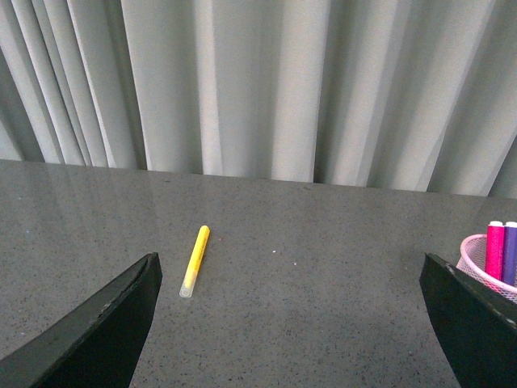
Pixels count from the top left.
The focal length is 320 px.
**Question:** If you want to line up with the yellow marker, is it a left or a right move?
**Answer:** Left.

